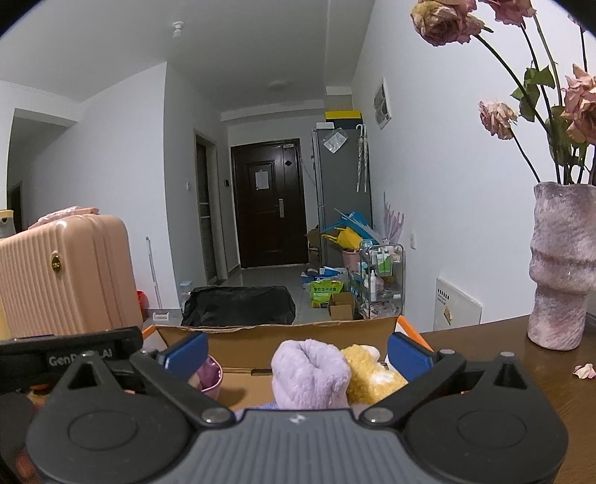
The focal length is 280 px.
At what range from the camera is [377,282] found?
1894 millimetres

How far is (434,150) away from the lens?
1134 millimetres

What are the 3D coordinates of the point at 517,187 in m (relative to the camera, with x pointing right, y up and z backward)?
(0.634, 0.237, -0.590)

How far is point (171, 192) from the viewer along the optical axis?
2.541 meters

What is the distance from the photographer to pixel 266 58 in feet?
8.102

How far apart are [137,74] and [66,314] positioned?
3.190m

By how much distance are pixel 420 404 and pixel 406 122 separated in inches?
69.45

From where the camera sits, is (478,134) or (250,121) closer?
(478,134)

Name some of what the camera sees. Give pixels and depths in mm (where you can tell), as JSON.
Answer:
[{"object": "lavender fluffy roll", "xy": [309, 372], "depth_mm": 172}, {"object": "yellow plush", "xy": [369, 372], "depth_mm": 228}, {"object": "petal", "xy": [585, 371]}, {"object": "box", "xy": [276, 331], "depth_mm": 335}]

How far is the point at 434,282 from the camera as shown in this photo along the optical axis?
132.2 centimetres

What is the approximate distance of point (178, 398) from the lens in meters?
0.060

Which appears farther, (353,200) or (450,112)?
(353,200)

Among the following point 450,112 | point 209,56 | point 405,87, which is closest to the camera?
point 450,112

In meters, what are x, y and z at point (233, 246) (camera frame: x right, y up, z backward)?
(-1.090, 0.379, -4.555)

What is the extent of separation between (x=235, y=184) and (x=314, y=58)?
8.480 ft

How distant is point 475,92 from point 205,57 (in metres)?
2.791

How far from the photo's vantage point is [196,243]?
3201 mm

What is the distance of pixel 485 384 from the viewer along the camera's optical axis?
0.202 feet
